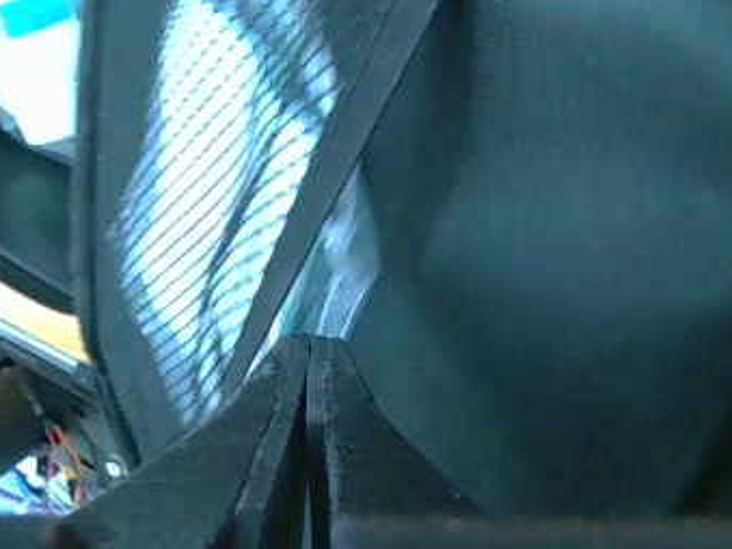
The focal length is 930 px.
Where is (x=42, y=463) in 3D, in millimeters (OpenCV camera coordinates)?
(-207, 120, 593)

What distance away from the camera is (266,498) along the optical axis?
0.274ft

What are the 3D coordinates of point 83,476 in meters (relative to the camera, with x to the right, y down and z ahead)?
(-0.174, 0.123, 0.572)

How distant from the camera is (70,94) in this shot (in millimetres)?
385

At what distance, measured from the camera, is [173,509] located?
0.08 metres

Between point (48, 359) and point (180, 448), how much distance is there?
19.41 inches

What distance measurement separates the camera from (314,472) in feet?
0.32

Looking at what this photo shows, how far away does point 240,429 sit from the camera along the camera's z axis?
10.1cm

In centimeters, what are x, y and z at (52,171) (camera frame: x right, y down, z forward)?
(-14.4, -4.7, 42.1)

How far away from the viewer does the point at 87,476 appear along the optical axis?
569 millimetres

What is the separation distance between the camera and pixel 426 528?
3.4 centimetres

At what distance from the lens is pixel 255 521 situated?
0.254 feet

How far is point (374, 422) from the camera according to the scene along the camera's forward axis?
0.342ft
